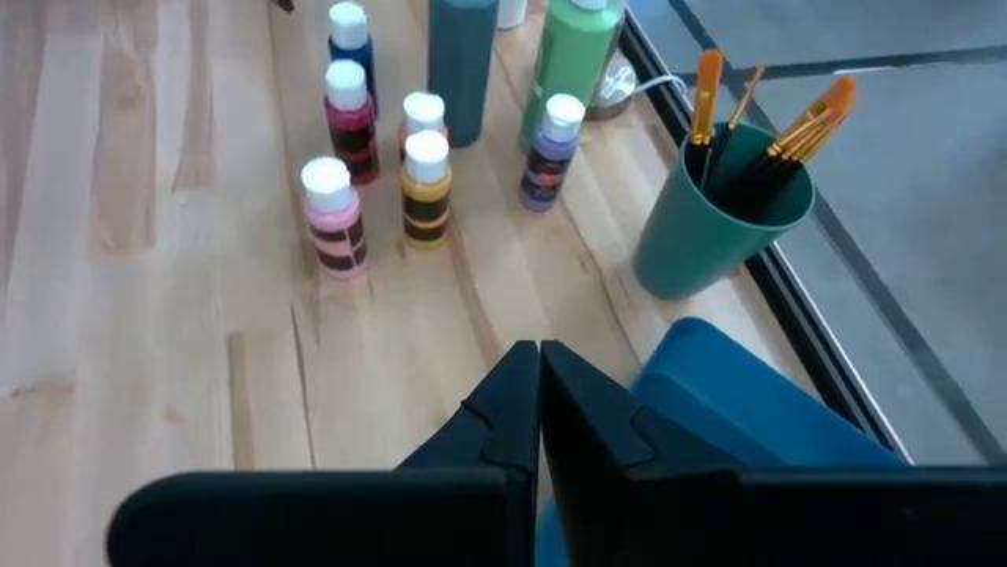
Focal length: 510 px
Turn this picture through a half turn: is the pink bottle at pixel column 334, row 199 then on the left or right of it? right
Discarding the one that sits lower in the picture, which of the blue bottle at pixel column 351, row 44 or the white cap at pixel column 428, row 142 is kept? the blue bottle
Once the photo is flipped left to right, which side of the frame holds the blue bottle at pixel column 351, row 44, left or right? right
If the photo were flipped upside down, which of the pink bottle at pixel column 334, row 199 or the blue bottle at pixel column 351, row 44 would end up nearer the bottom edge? the blue bottle
